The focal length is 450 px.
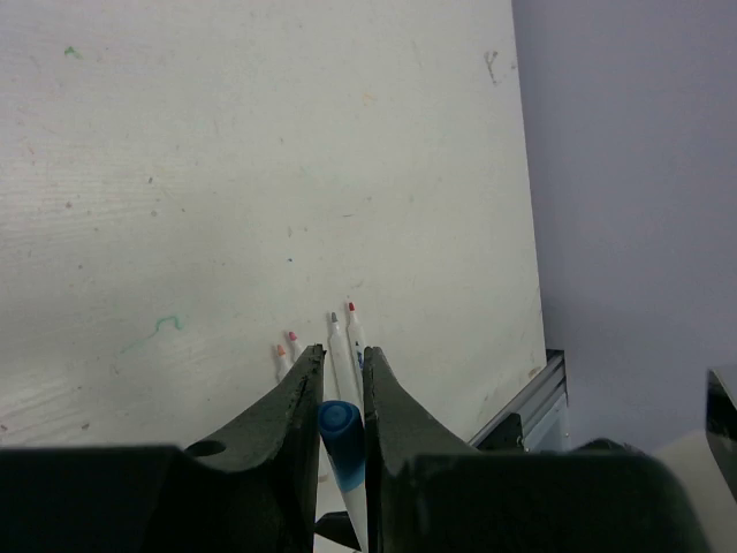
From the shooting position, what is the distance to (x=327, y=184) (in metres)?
0.35

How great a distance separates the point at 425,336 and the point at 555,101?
0.44 metres

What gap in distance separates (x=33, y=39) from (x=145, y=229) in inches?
3.93

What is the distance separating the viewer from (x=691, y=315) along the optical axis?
0.61 metres

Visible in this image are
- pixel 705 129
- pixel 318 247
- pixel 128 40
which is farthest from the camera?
pixel 705 129

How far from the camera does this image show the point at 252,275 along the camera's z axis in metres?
0.30

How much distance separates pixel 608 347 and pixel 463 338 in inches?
12.35

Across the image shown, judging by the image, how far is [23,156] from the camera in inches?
8.18

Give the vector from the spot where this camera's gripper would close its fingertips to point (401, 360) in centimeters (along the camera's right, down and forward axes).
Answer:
(3.2, 5.1, 27.4)

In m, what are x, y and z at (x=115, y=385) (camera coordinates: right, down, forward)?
(-0.138, 0.056, 0.236)

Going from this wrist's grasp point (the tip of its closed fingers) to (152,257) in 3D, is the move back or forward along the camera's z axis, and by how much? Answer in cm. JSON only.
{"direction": "forward", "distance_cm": 10.3}

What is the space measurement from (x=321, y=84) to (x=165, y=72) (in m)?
0.13

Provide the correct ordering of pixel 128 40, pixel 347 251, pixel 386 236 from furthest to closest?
1. pixel 386 236
2. pixel 347 251
3. pixel 128 40

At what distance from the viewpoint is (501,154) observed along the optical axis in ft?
1.94

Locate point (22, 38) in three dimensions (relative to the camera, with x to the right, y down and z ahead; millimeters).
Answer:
(-165, -113, 208)

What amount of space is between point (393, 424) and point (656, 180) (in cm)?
65.8

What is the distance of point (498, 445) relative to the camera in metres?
0.55

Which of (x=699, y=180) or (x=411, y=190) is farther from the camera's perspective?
(x=699, y=180)

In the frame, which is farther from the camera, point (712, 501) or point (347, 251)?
point (347, 251)

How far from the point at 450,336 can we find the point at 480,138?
0.810 feet

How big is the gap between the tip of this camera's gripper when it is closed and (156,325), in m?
0.16

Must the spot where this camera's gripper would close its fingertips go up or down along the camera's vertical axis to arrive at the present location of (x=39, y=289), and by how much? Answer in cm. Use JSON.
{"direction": "up", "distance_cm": 2.0}

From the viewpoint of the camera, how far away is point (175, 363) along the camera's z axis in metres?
0.26

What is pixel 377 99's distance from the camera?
1.315ft

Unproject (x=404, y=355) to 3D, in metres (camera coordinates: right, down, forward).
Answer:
(0.027, 0.071, 0.427)

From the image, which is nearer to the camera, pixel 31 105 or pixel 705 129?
pixel 31 105

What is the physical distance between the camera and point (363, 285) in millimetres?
384
